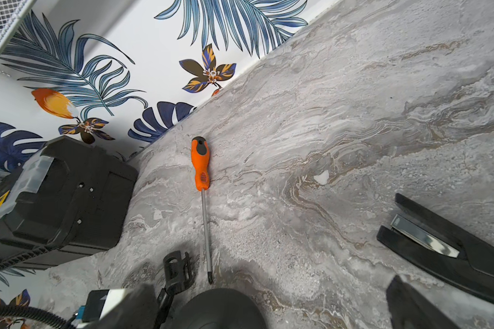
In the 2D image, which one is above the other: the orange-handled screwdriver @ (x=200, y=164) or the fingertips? The orange-handled screwdriver @ (x=200, y=164).
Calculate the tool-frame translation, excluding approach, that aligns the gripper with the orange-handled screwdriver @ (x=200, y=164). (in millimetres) 144 mm to the left; 121 mm down.
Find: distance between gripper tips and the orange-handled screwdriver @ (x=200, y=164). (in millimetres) 385 mm.
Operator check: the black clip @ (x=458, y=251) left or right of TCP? Right.
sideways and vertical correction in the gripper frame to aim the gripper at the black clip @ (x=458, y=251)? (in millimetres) 145 mm to the right; 60 mm down.
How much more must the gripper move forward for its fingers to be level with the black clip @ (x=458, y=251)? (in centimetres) 8 cm.
